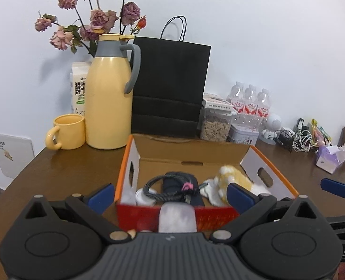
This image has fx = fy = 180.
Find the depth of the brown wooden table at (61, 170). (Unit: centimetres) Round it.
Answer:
Estimated at 35 centimetres.
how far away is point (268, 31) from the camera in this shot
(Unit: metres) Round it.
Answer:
Close to 0.57 metres.
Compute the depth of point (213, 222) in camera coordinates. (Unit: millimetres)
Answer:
It's 248 millimetres away.
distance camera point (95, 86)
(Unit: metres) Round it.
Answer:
Its depth is about 0.40 metres.
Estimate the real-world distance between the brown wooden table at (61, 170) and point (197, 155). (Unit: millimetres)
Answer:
My estimate is 346 millimetres.
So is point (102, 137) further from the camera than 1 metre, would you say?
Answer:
no
